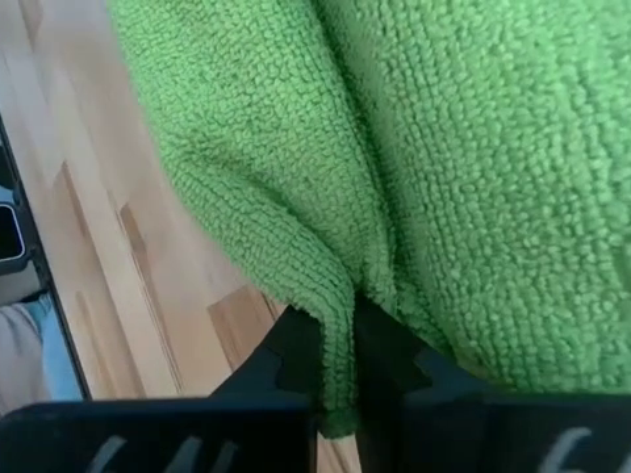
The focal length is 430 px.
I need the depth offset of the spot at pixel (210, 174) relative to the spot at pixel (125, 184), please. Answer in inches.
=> That's about -2.9 inches.
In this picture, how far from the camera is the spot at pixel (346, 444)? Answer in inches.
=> About 4.7 inches from the camera.
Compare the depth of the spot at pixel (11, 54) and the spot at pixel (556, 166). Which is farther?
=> That's the spot at pixel (11, 54).
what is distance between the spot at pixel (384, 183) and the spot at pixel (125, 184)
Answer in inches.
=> It comes to 5.2 inches.
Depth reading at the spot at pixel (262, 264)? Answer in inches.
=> 3.9 inches, roughly.
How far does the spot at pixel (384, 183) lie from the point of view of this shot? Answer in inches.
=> Around 3.9 inches.
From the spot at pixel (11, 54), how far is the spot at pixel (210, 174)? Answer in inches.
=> Close to 10.3 inches.
